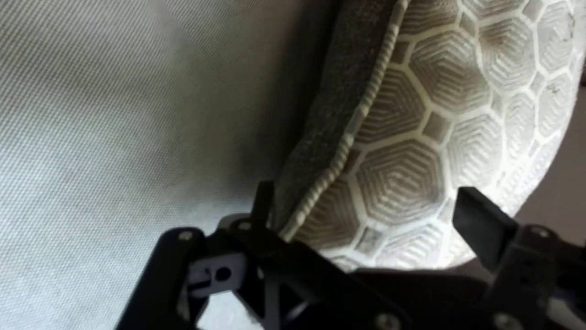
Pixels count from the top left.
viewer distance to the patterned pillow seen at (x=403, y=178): 15.5 cm.
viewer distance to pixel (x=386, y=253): 15.8 cm.
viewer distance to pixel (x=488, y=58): 17.8 cm.
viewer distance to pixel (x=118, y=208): 15.7 cm.
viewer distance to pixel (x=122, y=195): 15.7 cm.
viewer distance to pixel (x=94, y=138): 14.6 cm.
